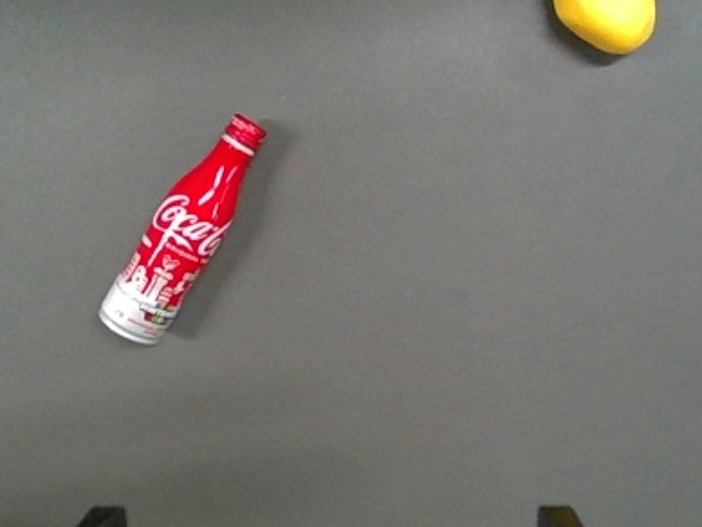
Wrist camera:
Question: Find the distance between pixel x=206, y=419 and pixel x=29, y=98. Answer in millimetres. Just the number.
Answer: 297

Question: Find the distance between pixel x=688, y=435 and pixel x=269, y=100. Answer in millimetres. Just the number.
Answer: 460

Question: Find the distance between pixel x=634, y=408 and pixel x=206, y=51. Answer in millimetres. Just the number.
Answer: 466

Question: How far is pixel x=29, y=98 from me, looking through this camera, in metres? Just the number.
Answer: 0.557

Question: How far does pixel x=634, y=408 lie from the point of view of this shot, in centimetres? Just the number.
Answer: 59.5

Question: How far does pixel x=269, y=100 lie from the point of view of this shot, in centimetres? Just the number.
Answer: 55.7

